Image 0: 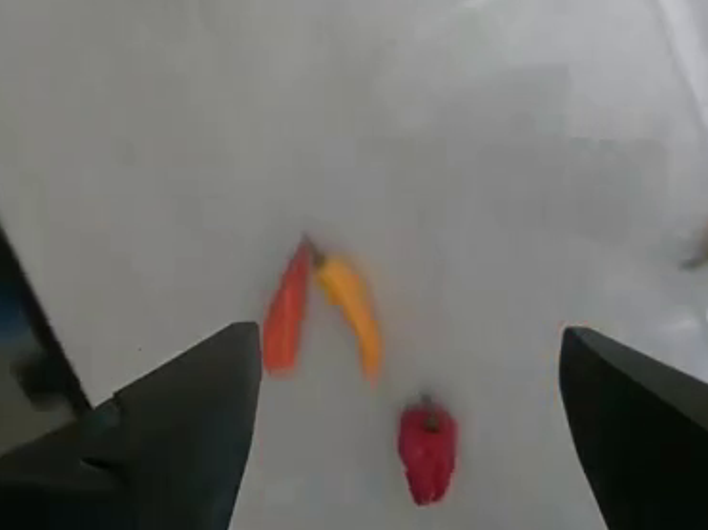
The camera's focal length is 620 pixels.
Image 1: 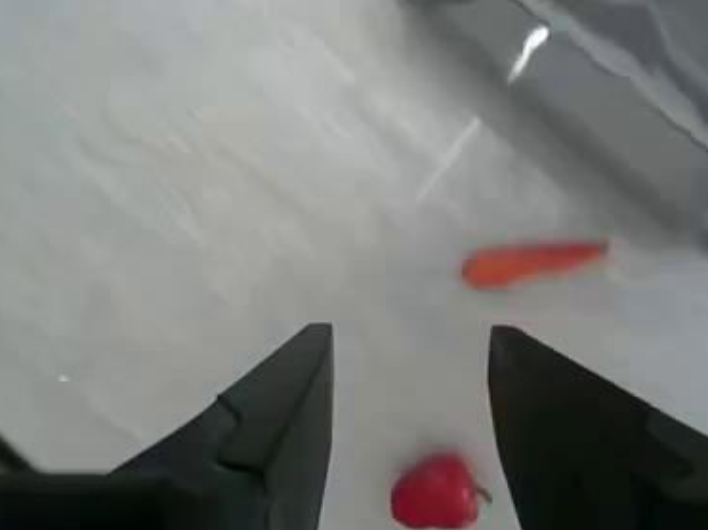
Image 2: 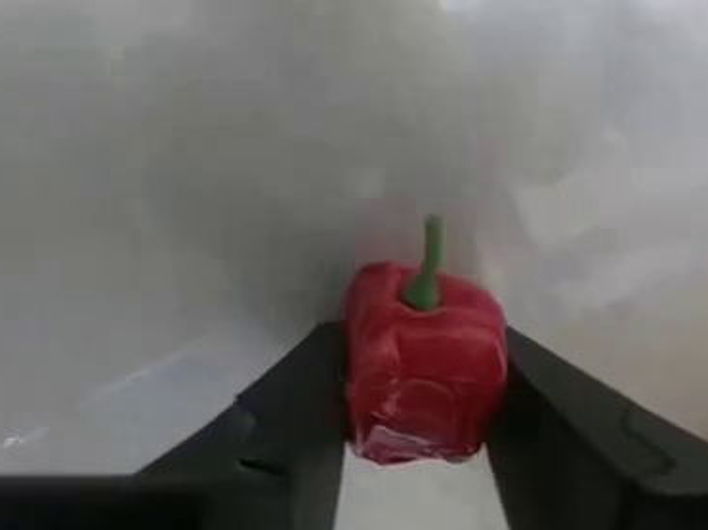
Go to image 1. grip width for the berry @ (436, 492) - 39 mm
